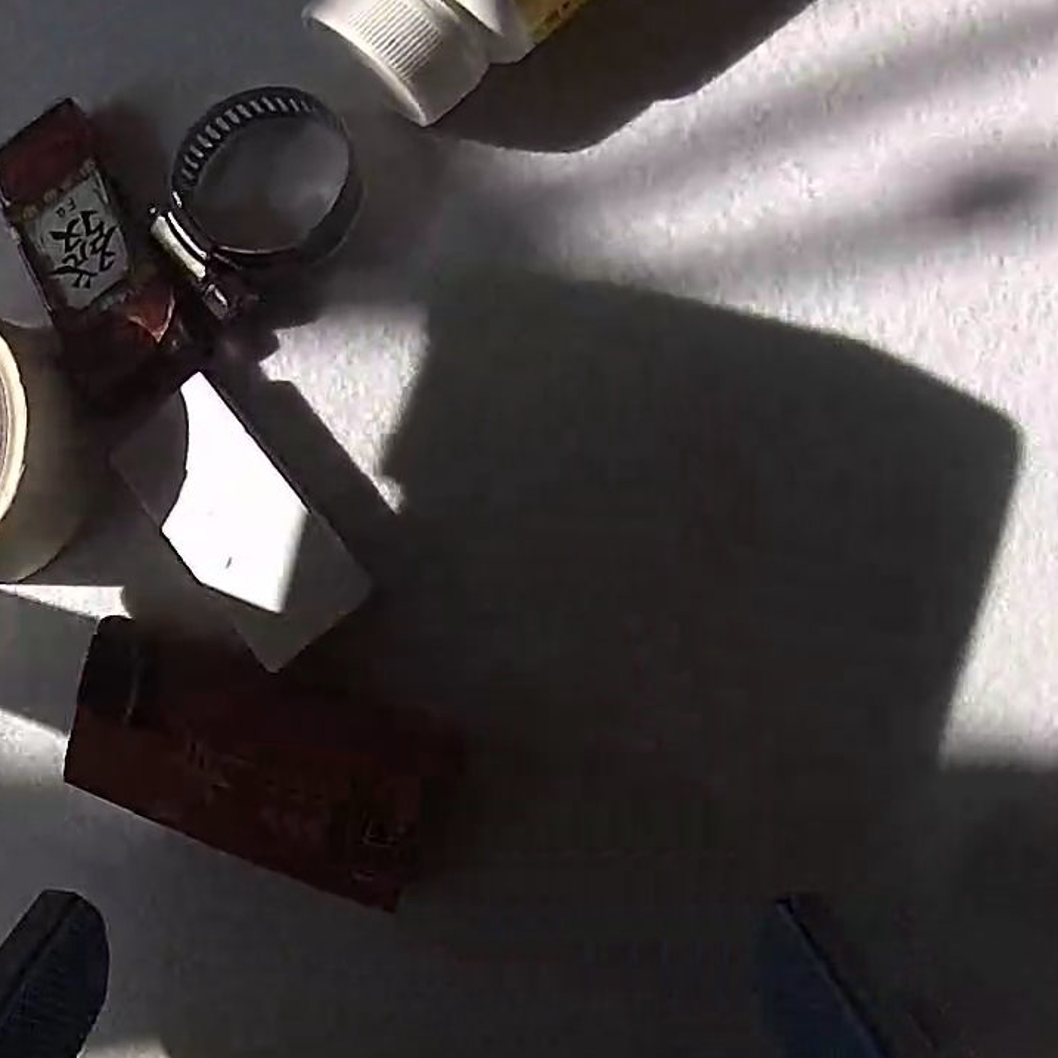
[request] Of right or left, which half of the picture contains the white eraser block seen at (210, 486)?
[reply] left
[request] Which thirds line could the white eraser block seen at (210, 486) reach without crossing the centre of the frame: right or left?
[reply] left
